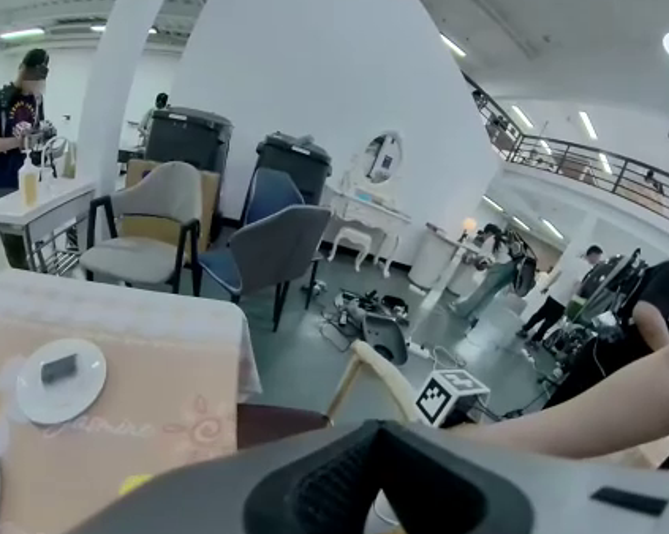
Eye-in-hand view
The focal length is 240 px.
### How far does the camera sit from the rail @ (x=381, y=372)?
Roughly 0.446 m

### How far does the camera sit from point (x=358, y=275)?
Roughly 2.590 m

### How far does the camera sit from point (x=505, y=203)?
Roughly 4.605 m

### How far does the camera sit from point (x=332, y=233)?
Roughly 2.720 m

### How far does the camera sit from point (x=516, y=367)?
Roughly 1.868 m

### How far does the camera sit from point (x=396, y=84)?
Roughly 2.274 m

